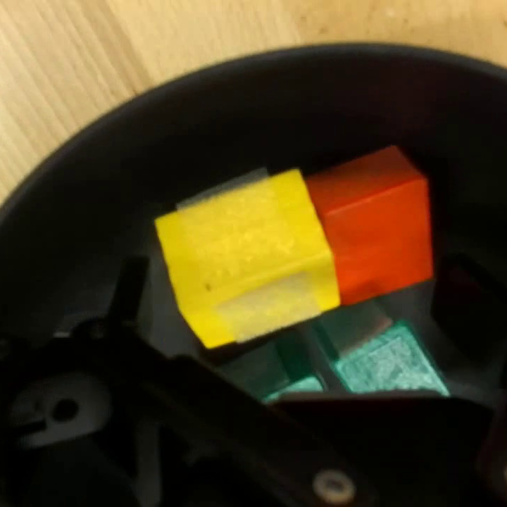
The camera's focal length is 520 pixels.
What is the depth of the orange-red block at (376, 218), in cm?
15.3
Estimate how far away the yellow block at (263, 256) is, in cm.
13.7
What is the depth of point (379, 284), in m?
0.151
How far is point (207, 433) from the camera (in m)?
0.079
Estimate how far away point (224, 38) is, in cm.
16.0
